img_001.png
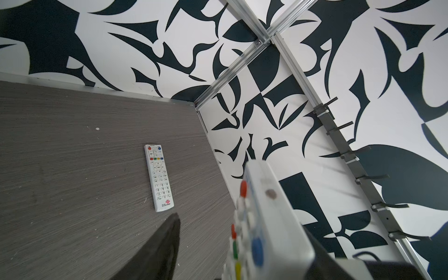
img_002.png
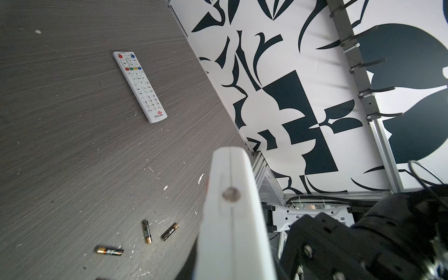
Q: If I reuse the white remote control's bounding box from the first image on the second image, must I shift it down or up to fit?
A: up
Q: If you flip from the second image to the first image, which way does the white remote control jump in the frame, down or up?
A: down
